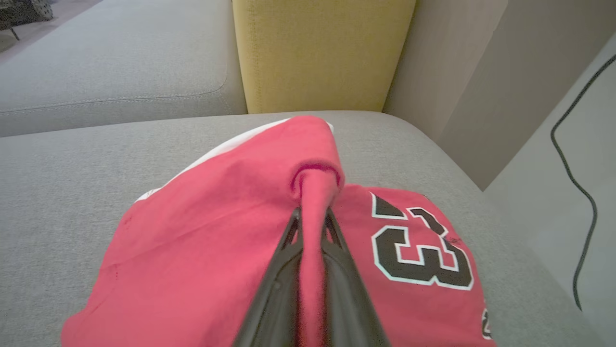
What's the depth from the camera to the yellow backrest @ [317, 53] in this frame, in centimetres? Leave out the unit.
41.9
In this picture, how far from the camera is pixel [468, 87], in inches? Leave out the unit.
13.7
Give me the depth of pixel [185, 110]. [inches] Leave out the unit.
19.4
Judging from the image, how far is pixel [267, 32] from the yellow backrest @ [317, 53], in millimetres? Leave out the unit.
92
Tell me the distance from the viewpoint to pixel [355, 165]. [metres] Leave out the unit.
0.306
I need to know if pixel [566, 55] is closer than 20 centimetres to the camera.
no
